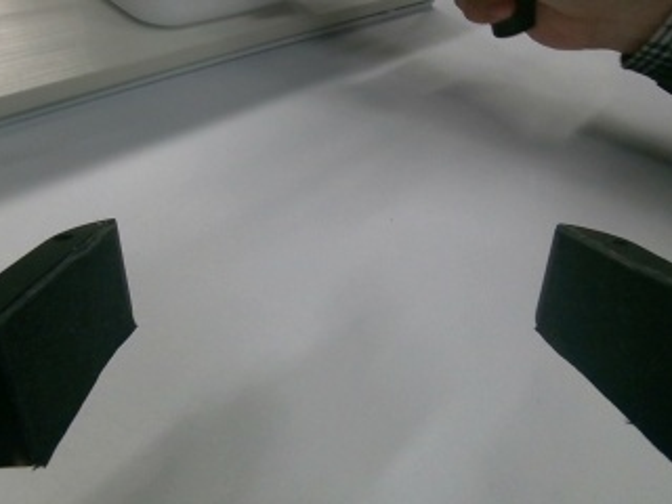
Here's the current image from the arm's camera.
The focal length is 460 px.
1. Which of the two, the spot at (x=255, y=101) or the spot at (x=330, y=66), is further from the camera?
spot at (x=330, y=66)
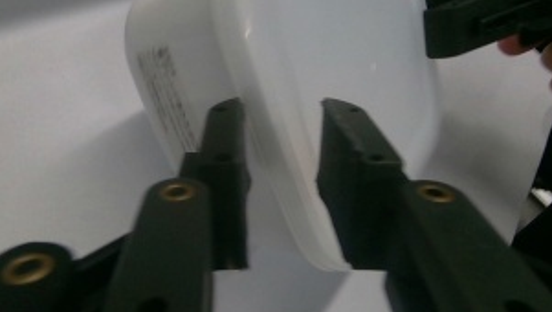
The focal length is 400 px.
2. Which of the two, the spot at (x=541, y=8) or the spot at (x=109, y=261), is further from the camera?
spot at (x=541, y=8)
